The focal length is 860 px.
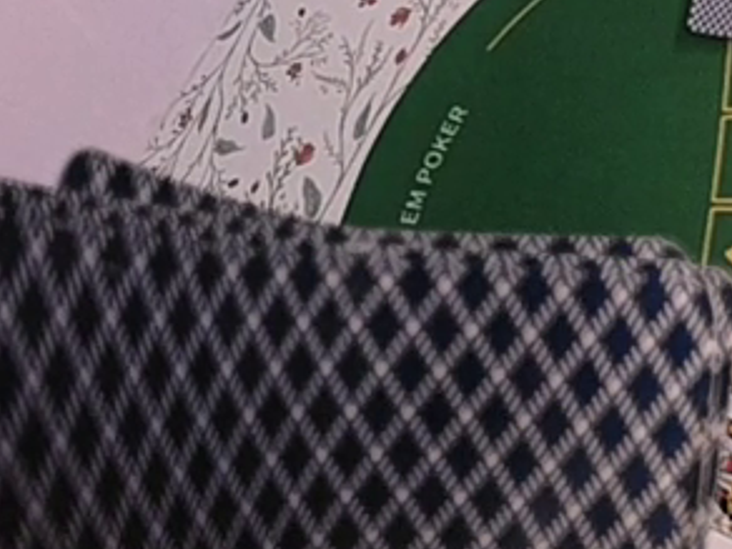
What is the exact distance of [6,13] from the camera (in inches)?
21.40

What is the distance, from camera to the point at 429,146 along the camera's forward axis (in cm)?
46.5

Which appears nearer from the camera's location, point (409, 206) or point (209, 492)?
point (209, 492)

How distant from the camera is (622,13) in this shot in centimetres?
41.4

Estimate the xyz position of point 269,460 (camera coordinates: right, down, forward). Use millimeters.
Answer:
(-6, 12, 52)

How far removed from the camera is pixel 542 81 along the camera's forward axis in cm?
43.2

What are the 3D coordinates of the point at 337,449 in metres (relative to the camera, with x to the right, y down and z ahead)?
(-0.002, 0.011, 0.053)

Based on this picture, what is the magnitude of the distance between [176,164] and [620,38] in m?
0.342

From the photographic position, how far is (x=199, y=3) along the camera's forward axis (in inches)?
24.91

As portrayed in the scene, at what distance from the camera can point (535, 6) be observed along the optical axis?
453 mm

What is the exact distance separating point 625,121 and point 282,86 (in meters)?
0.261

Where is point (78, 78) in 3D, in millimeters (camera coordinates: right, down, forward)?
(-214, -141, 598)

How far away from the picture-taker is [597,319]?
0.174 feet

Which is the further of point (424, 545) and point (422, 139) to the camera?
point (422, 139)

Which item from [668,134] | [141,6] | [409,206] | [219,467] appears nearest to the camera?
[219,467]

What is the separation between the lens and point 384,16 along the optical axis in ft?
1.742

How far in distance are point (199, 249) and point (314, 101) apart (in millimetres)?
505

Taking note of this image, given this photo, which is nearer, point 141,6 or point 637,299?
point 637,299

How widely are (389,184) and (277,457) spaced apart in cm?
42.7

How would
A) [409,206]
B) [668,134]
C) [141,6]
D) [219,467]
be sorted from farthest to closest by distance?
[141,6] > [409,206] > [668,134] > [219,467]

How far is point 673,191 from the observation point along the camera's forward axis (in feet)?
1.198
